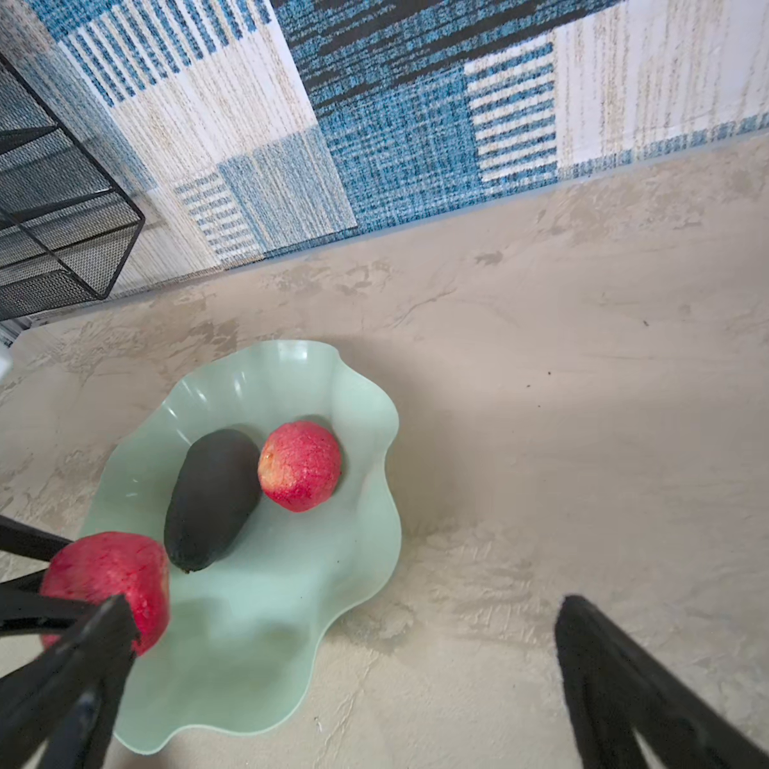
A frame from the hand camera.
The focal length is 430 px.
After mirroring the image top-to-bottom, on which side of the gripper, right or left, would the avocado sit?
Left
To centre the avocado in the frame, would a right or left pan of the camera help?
Left
